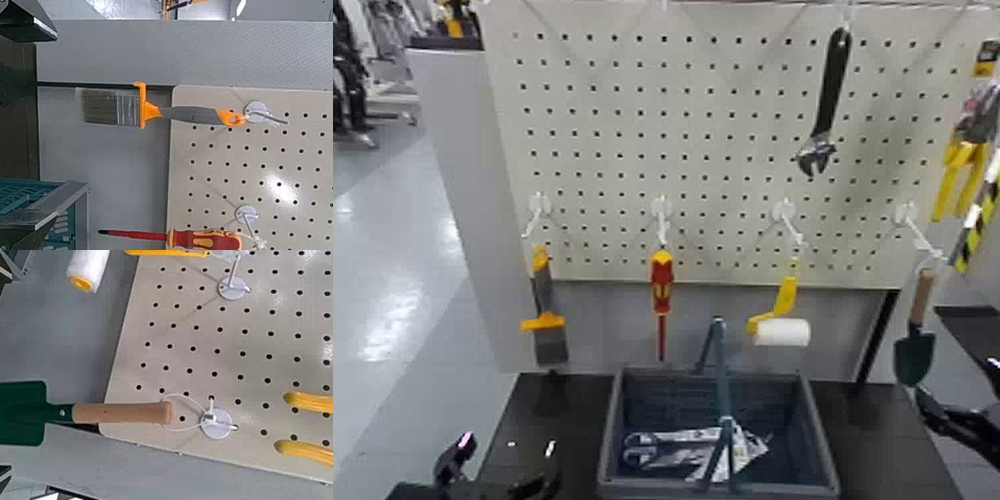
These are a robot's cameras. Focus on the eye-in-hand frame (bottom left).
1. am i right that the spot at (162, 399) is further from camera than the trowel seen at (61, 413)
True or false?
true
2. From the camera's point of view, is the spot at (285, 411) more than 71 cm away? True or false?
false
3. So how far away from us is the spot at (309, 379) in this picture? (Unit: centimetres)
The depth is 29.6 cm.
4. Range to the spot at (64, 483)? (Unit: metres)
The spot at (64, 483) sits about 0.316 m away.
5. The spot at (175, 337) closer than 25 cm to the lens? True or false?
false
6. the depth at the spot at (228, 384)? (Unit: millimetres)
Close to 303 mm.
